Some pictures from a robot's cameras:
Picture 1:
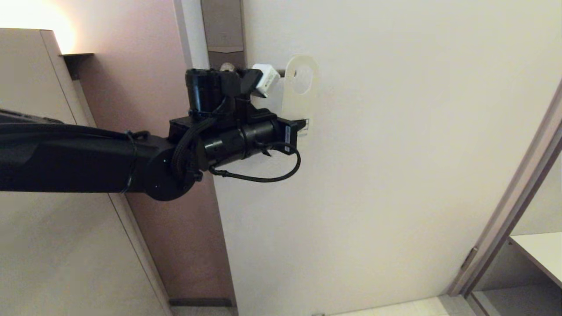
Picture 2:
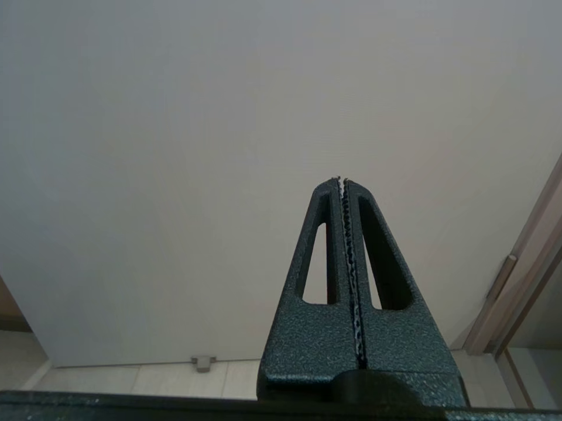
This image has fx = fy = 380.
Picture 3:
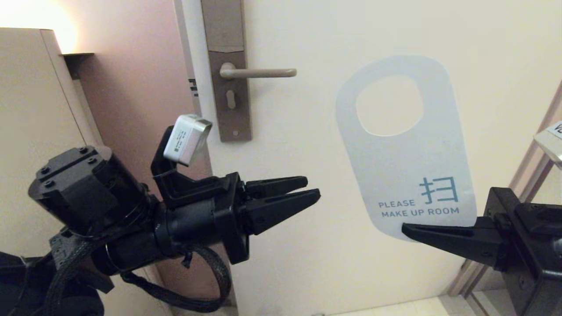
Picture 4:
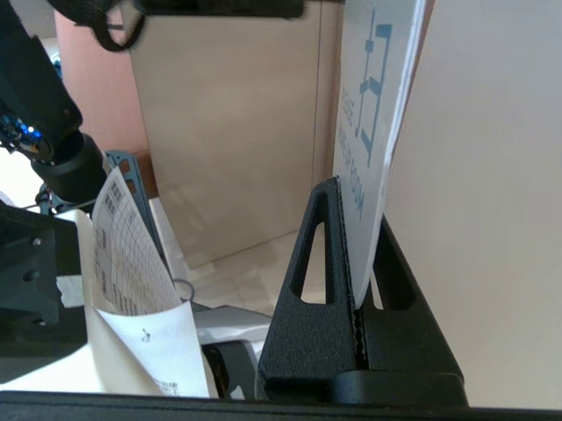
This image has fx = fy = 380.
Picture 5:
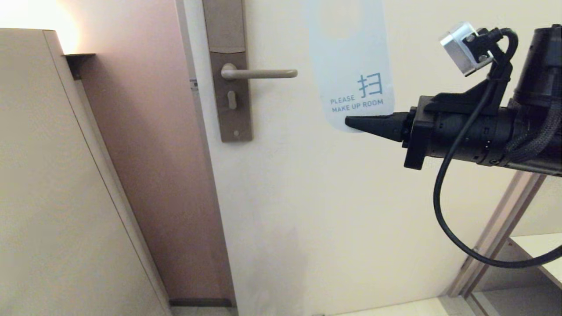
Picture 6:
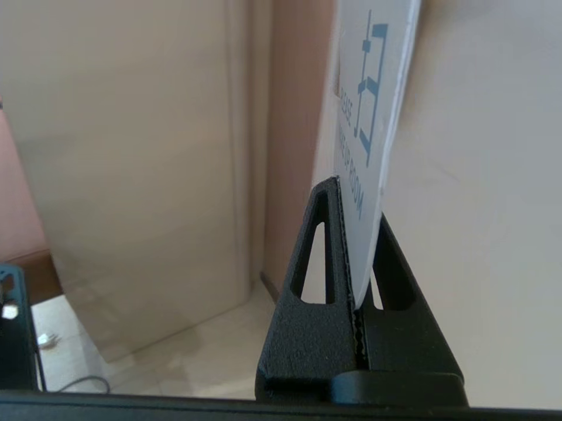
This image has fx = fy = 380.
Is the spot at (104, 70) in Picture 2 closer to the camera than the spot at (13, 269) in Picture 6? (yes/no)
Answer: yes
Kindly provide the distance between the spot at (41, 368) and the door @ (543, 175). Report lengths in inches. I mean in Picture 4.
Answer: 17.8 inches
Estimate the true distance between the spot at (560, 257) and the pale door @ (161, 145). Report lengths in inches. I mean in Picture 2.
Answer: 27.6 inches
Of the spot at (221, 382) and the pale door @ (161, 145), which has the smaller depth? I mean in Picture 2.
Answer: the pale door @ (161, 145)
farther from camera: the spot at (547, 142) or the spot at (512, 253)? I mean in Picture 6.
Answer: the spot at (512, 253)
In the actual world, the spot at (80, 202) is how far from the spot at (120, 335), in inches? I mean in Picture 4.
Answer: 14.0 inches
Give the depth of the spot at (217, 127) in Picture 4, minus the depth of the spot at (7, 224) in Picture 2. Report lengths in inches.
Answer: 7.3 inches
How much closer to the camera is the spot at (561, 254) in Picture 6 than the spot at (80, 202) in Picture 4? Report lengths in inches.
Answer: 11.4 inches
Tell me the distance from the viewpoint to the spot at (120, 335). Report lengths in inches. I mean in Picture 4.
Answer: 9.3 inches
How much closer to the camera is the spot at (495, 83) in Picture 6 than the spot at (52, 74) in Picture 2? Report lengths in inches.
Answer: 9.3 inches
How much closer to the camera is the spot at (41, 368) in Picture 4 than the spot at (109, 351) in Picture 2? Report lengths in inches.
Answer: 24.6 inches
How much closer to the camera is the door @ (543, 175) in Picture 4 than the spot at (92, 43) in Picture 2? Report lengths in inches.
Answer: 3.1 inches
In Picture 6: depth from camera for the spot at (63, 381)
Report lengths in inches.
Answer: 38.3 inches
